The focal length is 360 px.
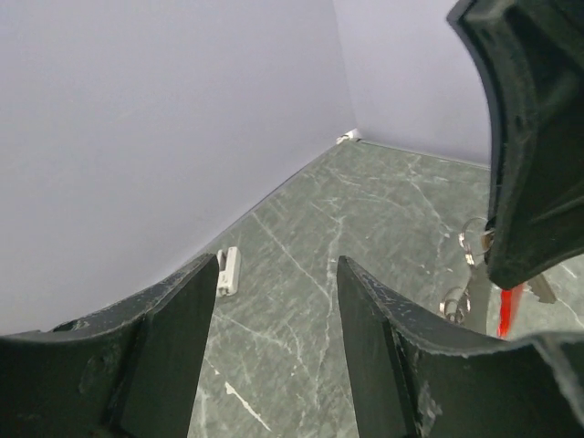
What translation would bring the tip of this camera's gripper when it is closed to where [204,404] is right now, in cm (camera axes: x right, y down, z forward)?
(-12.0, 23.2, 33.8)

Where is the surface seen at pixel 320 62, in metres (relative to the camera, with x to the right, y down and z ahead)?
(0.067, -0.363, 0.813)

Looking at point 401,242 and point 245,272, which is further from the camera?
point 245,272

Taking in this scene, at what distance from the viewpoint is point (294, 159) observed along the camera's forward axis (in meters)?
0.865

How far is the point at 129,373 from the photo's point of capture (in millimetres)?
71

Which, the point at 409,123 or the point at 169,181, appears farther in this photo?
the point at 409,123

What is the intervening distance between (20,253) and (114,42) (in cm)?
35.4

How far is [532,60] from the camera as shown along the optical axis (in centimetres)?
10.3

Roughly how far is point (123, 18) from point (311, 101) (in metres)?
0.428

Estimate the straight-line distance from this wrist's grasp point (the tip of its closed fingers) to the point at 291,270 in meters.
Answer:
0.486

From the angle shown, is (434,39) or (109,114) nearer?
(109,114)

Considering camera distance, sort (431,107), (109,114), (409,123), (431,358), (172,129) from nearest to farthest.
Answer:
(431,358) → (109,114) → (172,129) → (431,107) → (409,123)

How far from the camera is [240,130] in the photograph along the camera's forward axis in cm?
73.7

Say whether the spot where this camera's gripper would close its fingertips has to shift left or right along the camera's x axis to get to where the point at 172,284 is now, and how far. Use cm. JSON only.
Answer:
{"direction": "left", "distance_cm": 3.6}

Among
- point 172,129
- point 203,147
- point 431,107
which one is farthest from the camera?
point 431,107

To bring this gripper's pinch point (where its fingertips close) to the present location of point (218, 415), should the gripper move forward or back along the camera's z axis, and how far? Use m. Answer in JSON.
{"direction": "forward", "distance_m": 0.321}

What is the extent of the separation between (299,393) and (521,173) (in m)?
0.418

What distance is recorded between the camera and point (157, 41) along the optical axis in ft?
1.886

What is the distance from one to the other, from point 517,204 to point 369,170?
0.672 m

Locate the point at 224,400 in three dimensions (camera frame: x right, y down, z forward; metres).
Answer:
(-0.092, 0.243, 0.484)

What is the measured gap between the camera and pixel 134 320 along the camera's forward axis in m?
0.079

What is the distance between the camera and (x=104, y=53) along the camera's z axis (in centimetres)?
53.2

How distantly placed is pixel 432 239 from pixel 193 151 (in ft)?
1.511

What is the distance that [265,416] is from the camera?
0.452 m

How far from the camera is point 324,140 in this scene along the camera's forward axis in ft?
2.995

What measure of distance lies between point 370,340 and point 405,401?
0.023 meters

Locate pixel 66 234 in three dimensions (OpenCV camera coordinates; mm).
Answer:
(-370, 22, 582)
